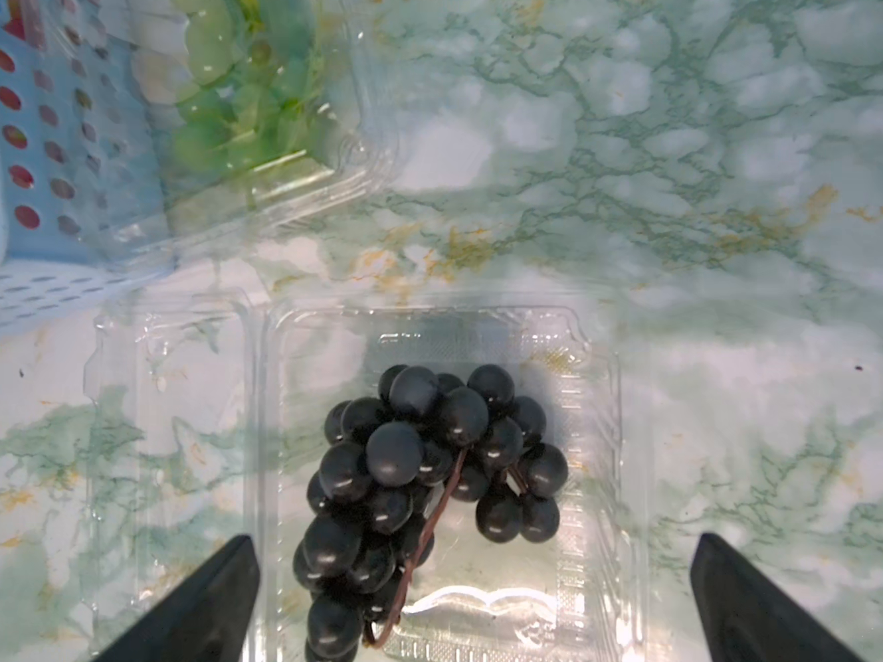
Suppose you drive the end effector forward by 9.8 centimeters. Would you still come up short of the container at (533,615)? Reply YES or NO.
NO.
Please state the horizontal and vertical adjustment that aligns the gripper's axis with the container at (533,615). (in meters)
To line the gripper up with the container at (533,615) in its own frame, it should move 0.03 meters right and 0.10 meters down.
